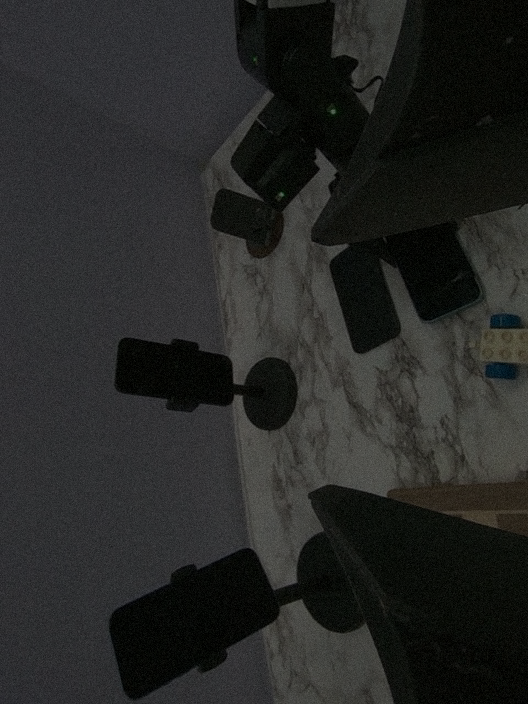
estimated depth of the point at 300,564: 56.2 centimeters
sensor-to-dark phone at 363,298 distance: 55.9 centimeters
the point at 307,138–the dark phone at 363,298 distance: 22.5 centimeters
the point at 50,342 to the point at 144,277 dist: 21.1 centimeters
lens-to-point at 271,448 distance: 65.6 centimeters
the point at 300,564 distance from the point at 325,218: 54.2 centimeters
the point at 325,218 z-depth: 12.7 centimeters
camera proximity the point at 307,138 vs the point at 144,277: the point at 307,138
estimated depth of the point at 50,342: 59.4 centimeters
